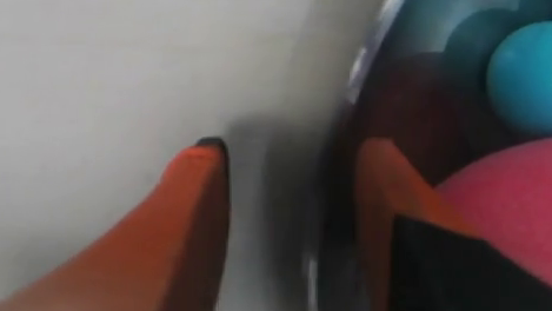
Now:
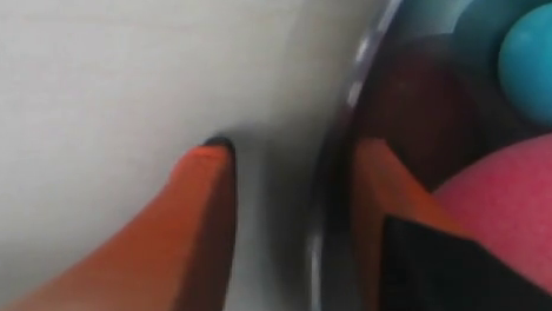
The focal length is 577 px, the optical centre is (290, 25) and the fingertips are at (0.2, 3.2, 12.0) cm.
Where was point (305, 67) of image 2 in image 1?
[301, 84]
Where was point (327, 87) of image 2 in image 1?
[324, 105]
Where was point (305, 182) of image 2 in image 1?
[302, 187]
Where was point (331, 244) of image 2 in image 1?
[329, 244]
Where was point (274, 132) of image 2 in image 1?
[273, 143]
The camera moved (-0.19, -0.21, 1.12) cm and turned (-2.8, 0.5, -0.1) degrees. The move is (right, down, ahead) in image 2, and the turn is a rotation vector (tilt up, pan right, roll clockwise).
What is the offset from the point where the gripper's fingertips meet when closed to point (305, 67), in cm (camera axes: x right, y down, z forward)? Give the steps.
Match in image 1: (301, 84)
Lens distortion: small, but the parallax is too slight for a reliable depth
Depth by eye ≈ 11.7 cm
Right of the camera = (x − centre x) × depth ÷ focal length = (305 − 290) × 11.7 ÷ 577 = 0.3 cm
Down from the camera = (y − centre y) × depth ÷ focal length = (67 − 25) × 11.7 ÷ 577 = 0.9 cm
From the fingertips = (right, down, depth) − fingertips = (0.3, 0.9, 11.7) − (0.2, 3.2, 12.0) = (0.1, -2.3, -0.3) cm
Between the fingers? no
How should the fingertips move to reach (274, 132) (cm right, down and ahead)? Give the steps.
Match in image 1: (273, 143)
Lens distortion: small
Corrected for the turn = (273, 143) rotated by (2.8, -0.5, 0.1) degrees = (268, 114)
Parallax in y = 114 − 132 = -18 px
Pixels from centre = 114 − 25 = 89 px
Depth = (focal length × move down − pixels from centre × move ahead) ÷ parallax = (577 × (-0.21) − 89 × 1.12) ÷ (-18) = (-121.17 − 99.68) ÷ (-18) = -220.85 ÷ (-18) = 12.3 cm
Right of the camera = (x − centre x) × depth ÷ focal length = (274 − 290) × 12.3 ÷ 577 = -0.3 cm
Down from the camera = (y − centre y) × depth ÷ focal length = (132 − 25) × 12.3 ÷ 577 = 2.3 cm
From the fingertips = (right, down, depth) − fingertips = (-0.3, 2.3, 12.3) − (0.2, 3.2, 12.0) = (-0.5, -0.9, 0.3) cm
Between the fingers? maybe
